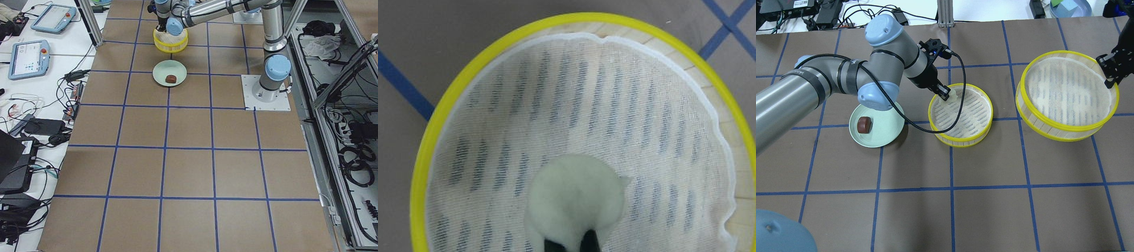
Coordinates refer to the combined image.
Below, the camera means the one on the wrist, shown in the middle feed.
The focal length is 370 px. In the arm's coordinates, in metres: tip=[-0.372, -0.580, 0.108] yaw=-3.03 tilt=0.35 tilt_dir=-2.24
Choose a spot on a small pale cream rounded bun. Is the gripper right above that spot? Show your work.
Small pale cream rounded bun: pixel (576, 198)
Spot straight below the gripper: (529, 224)
Gap right in the image ≈ -0.001 m
Gap up in the image ≈ 0.022 m
Image right, in the arm's axes = (cos(yaw), sin(yaw)) = (cos(-3.03), sin(-3.03)) = (-0.994, -0.111)
Image up, in the arm's axes = (-sin(yaw), cos(yaw)) = (0.111, -0.994)
Move = gap right × image right + gap up × image up = -0.001 × (-0.994, -0.111) + 0.022 × (0.111, -0.994) = (0.003, -0.022) m
Goal = tip + move = (-0.372, -0.580) + (0.003, -0.022) = (-0.369, -0.602) m
Distance to move = √(0.003² + (-0.022)²) = 0.022 m
Lined up (within 0.02 m)? 0.022 ≥ 0.02, so no
